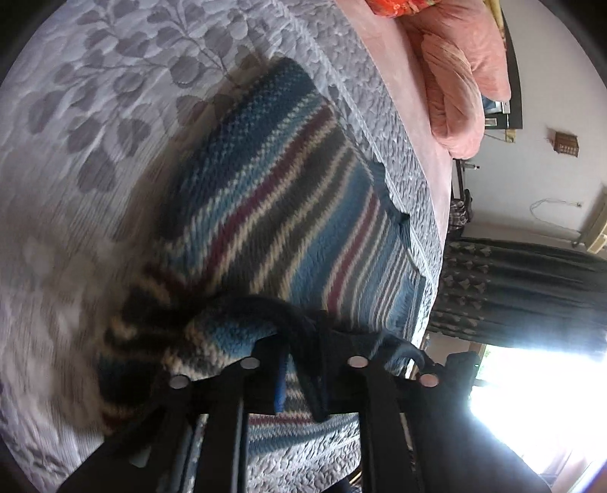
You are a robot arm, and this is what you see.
Question: Point to the striped sweater, then give the depth in m.
Answer: (288, 197), 0.155 m

Question: need distance point (243, 335) to point (158, 274)
Answer: Approx. 0.056 m.

Question: Work out how far point (478, 112) is from point (453, 213).
Answer: Approx. 1.725 m.

